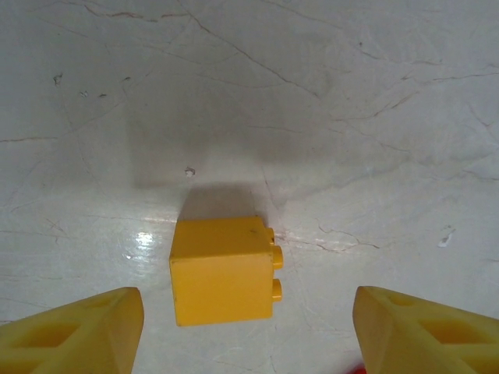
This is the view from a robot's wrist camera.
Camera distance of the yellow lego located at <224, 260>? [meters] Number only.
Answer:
0.112
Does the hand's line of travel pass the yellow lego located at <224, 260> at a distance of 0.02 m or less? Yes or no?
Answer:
Yes
